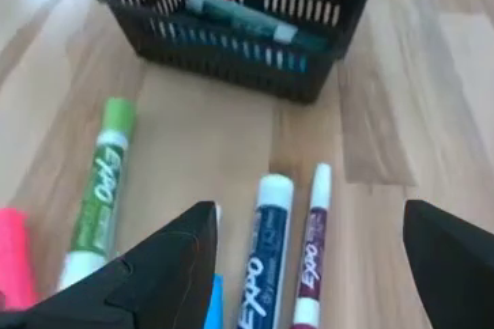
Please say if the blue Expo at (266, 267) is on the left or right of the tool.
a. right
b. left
b

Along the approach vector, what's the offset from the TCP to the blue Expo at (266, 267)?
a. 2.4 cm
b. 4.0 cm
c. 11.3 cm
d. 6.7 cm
d

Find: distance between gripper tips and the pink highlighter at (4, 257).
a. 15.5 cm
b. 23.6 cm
a

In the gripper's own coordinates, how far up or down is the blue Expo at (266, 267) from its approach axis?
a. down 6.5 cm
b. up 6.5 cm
a

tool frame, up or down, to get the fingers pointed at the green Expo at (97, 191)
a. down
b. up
a

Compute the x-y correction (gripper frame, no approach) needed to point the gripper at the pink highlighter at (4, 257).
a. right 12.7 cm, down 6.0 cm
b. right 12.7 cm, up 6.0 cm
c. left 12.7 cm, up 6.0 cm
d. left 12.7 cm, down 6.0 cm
d

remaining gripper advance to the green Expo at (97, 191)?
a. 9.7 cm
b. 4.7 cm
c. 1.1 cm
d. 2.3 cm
a

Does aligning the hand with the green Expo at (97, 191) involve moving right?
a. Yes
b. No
b

